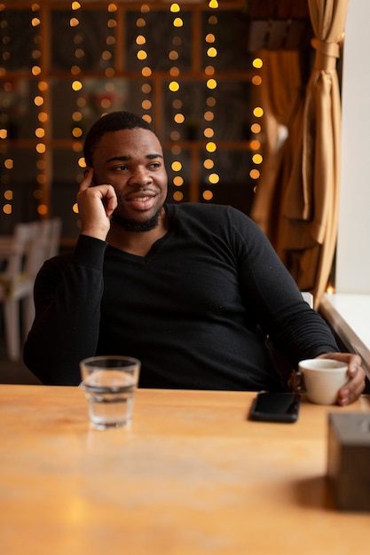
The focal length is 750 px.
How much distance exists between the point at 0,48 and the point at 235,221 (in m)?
5.66

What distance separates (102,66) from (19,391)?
5.93 metres

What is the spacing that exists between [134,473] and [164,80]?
6.25m

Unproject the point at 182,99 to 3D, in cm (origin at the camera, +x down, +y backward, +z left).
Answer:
(-164, -692, 2)

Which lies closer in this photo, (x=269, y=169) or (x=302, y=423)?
(x=302, y=423)

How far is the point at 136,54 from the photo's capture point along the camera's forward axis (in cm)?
691

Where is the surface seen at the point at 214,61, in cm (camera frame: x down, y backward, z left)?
(-196, -681, -27)

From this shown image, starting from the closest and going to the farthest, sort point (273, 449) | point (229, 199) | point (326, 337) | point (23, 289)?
point (273, 449), point (326, 337), point (23, 289), point (229, 199)

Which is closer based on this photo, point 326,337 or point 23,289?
point 326,337

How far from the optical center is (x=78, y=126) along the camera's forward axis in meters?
6.94

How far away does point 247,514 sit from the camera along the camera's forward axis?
864 mm

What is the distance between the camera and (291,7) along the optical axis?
9.98ft

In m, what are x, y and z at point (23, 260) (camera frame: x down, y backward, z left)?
(-0.16, -6.99, 1.51)

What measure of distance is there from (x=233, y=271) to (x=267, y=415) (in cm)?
80

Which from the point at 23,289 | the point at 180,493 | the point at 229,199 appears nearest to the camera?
the point at 180,493

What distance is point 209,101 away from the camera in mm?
6895

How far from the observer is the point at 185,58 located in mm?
6848

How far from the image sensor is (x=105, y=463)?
103cm

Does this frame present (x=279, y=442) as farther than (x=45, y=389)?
No

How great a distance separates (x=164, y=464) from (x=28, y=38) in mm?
6574

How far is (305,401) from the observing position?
4.44 feet

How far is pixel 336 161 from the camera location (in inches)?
106

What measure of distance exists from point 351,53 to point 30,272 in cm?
345
